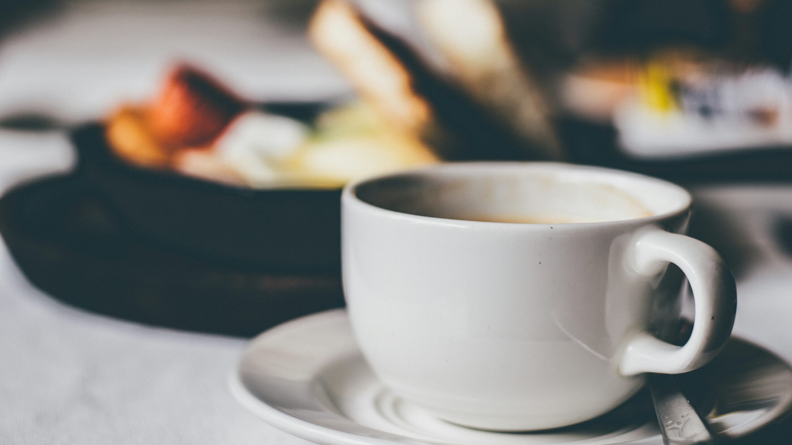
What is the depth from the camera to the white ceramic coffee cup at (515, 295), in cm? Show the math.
Edges: (344, 295), (736, 295)
True size across the view ~ 10.1 cm
Apparent size = 736 - 344 = 392 px
Focal length ~ 1820 px
Distance = focal length * true size / apparent size = 1820 * 10.1 / 392 = 46.9 cm
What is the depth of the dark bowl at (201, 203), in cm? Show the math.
Edges: (77, 169), (340, 242)
True size across the view ~ 8.8 cm
Apparent size = sqrt((340 - 77)**2 + (242 - 169)**2) = 273 px
Distance = focal length * true size / apparent size = 1820 * 8.8 / 273 = 58.7 cm
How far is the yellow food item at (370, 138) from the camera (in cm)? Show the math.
Edges: (292, 184), (430, 150)
True size across the view ~ 5.7 cm
Apparent size = sqrt((430 - 292)**2 + (184 - 150)**2) = 142 px
Distance = focal length * true size / apparent size = 1820 * 5.7 / 142 = 73.1 cm
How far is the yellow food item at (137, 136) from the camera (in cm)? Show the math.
Edges: (121, 105), (156, 167)
True size across the view ~ 2.9 cm
Apparent size = sqrt((156 - 121)**2 + (167 - 105)**2) = 71 px
Distance = focal length * true size / apparent size = 1820 * 2.9 / 71 = 74.3 cm
